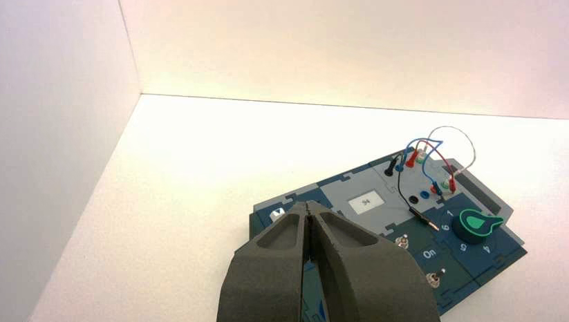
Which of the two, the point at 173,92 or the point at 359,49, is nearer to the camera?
the point at 359,49

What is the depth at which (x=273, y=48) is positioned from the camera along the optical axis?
2.043 feet

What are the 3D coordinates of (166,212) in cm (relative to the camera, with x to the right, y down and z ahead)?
(-19.2, 8.4, 48.7)

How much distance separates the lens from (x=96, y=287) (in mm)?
400

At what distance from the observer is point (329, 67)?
2.150 ft

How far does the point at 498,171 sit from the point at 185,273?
635mm

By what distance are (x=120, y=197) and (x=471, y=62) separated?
0.754 meters

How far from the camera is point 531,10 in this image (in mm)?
570

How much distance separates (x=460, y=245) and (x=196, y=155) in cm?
45.9

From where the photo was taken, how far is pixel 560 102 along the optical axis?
2.404 feet

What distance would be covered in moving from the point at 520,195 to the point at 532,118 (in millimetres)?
314

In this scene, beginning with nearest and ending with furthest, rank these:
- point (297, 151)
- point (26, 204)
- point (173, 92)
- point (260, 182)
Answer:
point (26, 204) → point (260, 182) → point (297, 151) → point (173, 92)

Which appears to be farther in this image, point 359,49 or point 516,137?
point 516,137

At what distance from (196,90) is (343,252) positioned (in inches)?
26.60

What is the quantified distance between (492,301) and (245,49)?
2.018ft

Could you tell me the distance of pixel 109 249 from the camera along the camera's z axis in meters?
0.437

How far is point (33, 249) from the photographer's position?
0.373m

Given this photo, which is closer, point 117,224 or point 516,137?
point 117,224

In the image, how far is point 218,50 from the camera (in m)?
0.623

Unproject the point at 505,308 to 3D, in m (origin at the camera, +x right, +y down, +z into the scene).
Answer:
(0.319, 0.214, 0.425)

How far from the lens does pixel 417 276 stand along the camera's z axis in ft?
0.235

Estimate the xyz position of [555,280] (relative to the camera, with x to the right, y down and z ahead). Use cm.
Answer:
(42.5, 18.8, 46.1)

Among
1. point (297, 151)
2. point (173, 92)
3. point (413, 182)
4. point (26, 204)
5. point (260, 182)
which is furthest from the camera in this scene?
point (173, 92)
